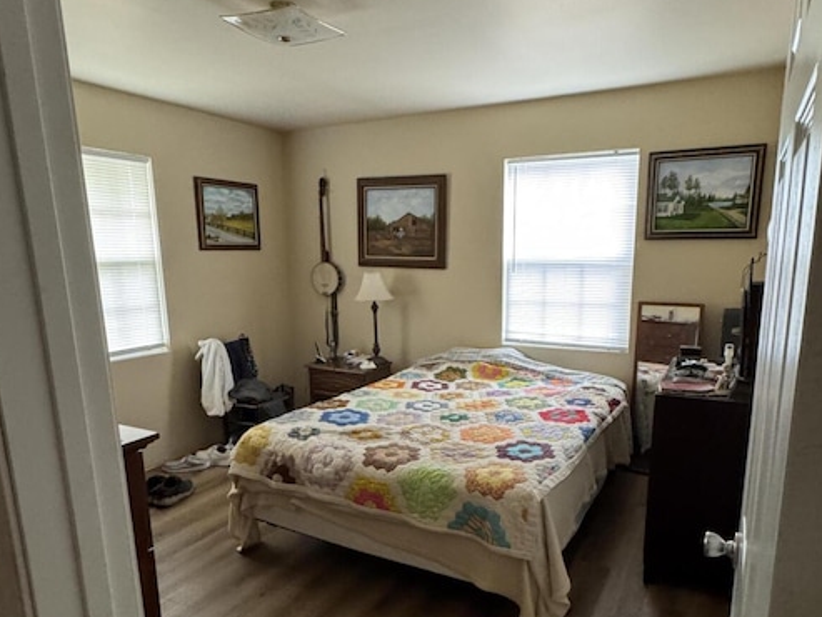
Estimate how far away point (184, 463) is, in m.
4.059
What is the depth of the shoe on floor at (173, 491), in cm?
359.7
